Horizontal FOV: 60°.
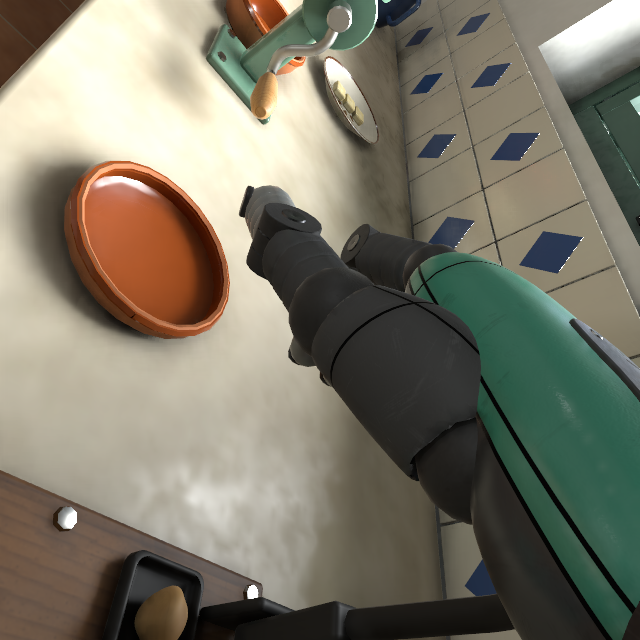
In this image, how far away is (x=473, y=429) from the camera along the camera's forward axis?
0.310 feet

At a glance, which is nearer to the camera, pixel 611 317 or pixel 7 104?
pixel 7 104

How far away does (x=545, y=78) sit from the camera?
1.129m

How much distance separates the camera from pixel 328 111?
970 mm

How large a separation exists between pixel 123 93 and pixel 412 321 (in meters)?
0.506

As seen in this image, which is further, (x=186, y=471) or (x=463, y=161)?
(x=463, y=161)

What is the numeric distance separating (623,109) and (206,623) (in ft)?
4.205

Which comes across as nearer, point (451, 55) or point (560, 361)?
point (560, 361)

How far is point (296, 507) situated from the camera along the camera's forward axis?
1.624ft

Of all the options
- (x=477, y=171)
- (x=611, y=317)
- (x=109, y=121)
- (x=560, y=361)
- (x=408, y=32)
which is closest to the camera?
(x=560, y=361)

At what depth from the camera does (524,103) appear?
1112 millimetres

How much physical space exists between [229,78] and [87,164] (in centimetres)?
30.7

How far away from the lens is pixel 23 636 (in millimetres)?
265

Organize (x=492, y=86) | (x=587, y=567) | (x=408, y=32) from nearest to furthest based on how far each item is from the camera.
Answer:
(x=587, y=567), (x=492, y=86), (x=408, y=32)

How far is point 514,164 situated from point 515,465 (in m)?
1.042

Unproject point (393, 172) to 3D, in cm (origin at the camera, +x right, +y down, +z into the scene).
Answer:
(15.4, -30.9, 115.6)

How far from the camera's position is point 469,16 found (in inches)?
59.09

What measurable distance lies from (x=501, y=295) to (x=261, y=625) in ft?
0.929

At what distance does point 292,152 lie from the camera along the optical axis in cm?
78.0

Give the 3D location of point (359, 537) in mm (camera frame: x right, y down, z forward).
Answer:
(40, 219, 557)

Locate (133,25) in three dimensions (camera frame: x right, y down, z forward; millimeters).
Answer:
(-195, -307, 576)

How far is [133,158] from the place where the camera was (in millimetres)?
495

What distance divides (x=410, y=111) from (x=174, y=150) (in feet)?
3.252
